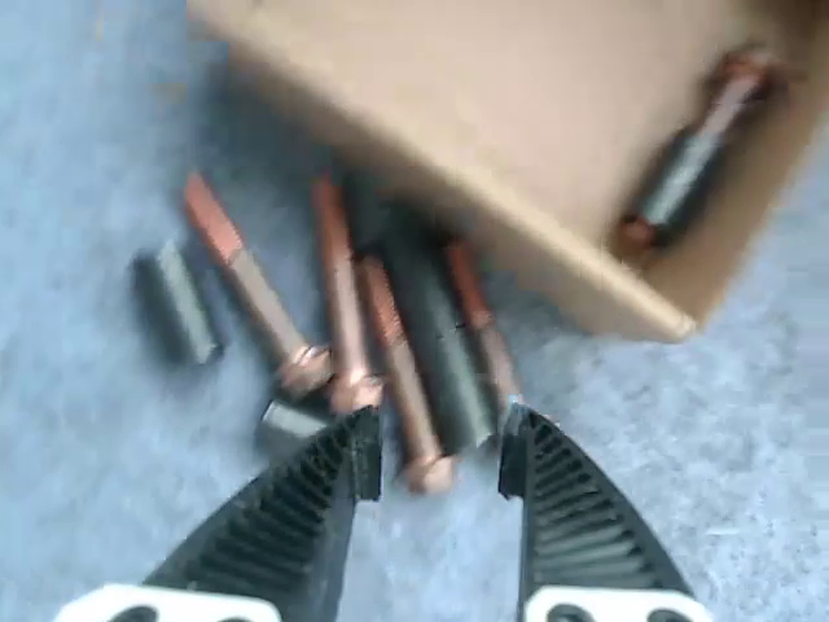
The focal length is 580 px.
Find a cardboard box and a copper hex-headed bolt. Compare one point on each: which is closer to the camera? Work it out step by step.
Cardboard box: pixel (522, 113), depth ≈ 19.0 cm
Copper hex-headed bolt: pixel (303, 369), depth ≈ 17.0 cm
Comparison: 17.0 < 19.0
Closer to the camera: copper hex-headed bolt
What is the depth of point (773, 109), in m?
0.18
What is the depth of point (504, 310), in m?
0.19
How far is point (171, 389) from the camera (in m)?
0.18
